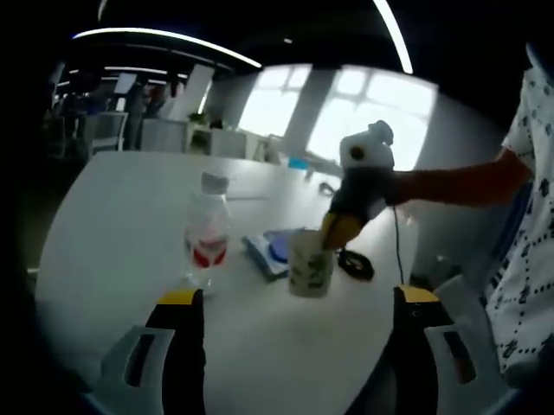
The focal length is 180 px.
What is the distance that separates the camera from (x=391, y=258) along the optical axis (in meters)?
0.58

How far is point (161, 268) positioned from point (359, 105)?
3.04m

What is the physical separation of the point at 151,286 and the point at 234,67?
228.12 inches

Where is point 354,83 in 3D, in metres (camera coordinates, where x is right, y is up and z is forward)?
(1.001, 2.127, 2.355)

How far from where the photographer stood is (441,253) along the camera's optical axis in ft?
5.87

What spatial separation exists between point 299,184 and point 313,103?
2.50 metres

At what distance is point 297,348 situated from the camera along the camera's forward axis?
0.669 ft

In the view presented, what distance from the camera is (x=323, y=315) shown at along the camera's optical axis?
0.913 feet

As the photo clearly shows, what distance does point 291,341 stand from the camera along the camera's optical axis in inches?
8.36

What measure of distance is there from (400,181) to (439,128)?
8.356 ft

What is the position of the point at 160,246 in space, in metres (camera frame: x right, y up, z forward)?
(-0.247, -0.063, 0.271)

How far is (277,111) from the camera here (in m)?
3.32

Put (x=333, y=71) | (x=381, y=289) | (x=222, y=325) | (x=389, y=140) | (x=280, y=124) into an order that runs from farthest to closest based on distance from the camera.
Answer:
(x=280, y=124), (x=333, y=71), (x=381, y=289), (x=389, y=140), (x=222, y=325)

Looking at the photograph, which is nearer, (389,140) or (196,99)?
(389,140)

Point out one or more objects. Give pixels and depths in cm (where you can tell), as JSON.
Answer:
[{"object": "table", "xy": [104, 216]}, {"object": "paper cup", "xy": [309, 262], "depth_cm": 20.2}]

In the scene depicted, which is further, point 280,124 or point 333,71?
point 280,124

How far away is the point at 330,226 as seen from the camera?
0.21m

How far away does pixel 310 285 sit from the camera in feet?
0.66
